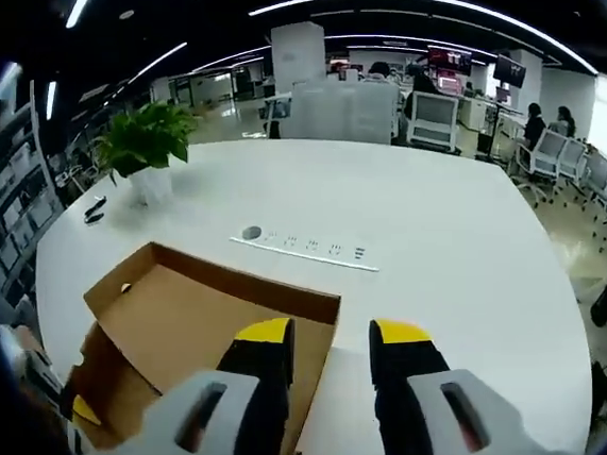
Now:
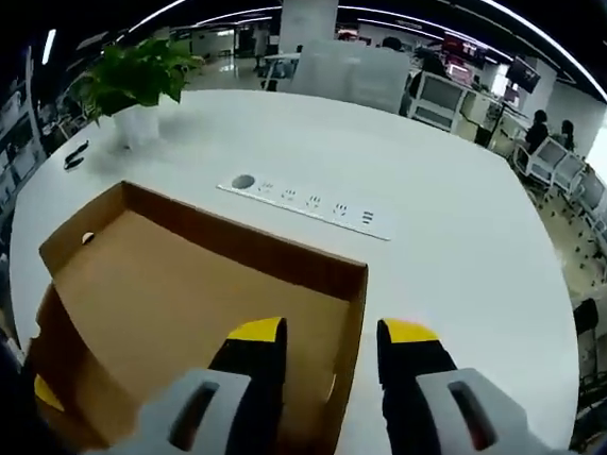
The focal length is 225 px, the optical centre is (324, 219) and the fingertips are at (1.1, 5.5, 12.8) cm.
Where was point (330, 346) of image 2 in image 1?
[318, 367]
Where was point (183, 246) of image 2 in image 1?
[203, 291]
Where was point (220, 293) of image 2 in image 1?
[235, 326]
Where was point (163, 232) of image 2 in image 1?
[186, 280]
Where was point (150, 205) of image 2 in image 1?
[175, 261]
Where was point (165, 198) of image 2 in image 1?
[187, 255]
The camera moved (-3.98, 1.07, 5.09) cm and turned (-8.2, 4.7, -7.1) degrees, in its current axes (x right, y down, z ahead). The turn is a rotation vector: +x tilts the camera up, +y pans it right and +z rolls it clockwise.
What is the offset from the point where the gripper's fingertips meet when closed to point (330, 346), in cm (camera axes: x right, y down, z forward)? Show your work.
In image 1: (318, 367)
Lens distortion: too large to triangulate
Depth ≈ 14.1 cm
Right of the camera ≈ 0.4 cm
Down from the camera ≈ 8.9 cm
From the fingertips = (right, down, depth) - fingertips = (0.4, 8.9, 14.1) - (1.1, 5.5, 12.8) = (-0.7, 3.4, 1.3) cm
If I closed now, would that point be between the fingertips? no
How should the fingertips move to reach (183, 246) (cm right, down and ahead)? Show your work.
In image 1: (203, 291)
Lens distortion: too large to triangulate
Depth ≈ 18.8 cm
Right of the camera ≈ -13.9 cm
Down from the camera ≈ 2.6 cm
From the fingertips = (right, down, depth) - fingertips = (-13.9, 2.6, 18.8) - (1.1, 5.5, 12.8) = (-15.0, -2.9, 6.0) cm
If I closed now, would that point be between the fingertips? no
